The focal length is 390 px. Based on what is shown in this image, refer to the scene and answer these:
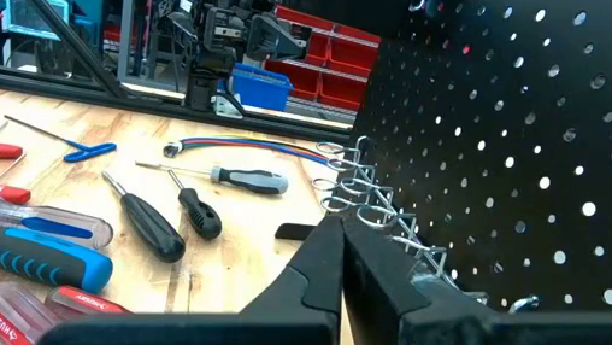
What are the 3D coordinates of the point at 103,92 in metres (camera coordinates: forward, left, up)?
(0.690, 0.367, 0.145)

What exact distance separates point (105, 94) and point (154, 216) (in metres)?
0.418

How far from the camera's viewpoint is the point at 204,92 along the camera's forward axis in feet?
2.308

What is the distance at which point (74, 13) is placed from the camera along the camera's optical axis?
2134mm

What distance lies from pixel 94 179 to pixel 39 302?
22.1 centimetres

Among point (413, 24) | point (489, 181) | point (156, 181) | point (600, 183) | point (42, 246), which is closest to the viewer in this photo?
point (600, 183)

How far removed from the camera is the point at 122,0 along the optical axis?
236.5 cm

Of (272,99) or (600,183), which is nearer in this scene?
(600,183)

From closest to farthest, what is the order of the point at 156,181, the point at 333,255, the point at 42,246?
the point at 333,255
the point at 42,246
the point at 156,181

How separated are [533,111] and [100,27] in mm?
2510

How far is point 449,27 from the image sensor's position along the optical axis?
0.279m

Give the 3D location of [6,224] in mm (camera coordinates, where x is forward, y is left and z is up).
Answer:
(308, 242, -42)

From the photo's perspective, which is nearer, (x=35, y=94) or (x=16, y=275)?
(x=16, y=275)

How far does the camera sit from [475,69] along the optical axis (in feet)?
0.808

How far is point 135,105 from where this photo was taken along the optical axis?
2.243 ft

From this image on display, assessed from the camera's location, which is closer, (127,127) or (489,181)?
(489,181)

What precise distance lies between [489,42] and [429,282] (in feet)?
0.714

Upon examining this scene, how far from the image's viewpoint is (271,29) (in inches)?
21.09

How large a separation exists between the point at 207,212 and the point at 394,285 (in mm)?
353

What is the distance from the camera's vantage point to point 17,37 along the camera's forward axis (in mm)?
2223

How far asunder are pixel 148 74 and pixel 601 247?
2898 millimetres

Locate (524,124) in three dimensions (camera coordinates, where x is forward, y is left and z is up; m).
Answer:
(0.204, -0.115, 0.025)

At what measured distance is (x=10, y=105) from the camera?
0.575 m
